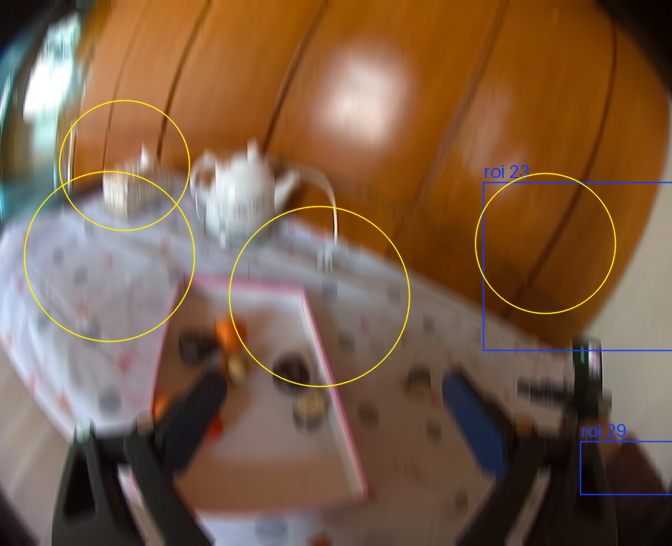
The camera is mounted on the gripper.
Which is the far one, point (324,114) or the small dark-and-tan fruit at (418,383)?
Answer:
Point (324,114)
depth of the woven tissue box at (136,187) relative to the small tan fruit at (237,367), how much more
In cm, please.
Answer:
Approximately 15.8cm
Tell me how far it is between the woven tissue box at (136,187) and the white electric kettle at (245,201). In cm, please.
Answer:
Approximately 27.9cm
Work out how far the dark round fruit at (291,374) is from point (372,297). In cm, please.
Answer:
Approximately 25.8cm
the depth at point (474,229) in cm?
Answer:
Approximately 53.7cm
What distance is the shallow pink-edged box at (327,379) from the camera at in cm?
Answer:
Approximately 28.2cm
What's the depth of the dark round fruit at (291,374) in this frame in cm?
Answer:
Approximately 27.2cm
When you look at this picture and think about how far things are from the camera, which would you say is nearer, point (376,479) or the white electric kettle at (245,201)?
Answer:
Point (376,479)
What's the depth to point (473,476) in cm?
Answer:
Approximately 24.5cm
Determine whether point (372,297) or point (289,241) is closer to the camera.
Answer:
Point (372,297)
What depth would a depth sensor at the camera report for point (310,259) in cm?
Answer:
Approximately 54.3cm
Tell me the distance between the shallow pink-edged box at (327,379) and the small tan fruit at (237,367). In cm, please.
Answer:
Approximately 10.1cm
